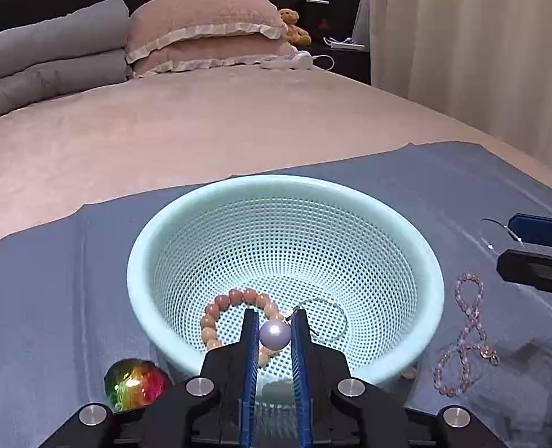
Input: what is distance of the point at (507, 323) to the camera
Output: 0.272 metres
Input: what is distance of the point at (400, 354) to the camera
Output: 0.163 metres
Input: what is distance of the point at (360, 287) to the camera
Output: 0.294 metres
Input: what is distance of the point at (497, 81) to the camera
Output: 1.053 metres
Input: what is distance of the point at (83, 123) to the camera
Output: 0.698 metres
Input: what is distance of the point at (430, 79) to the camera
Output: 1.350 metres
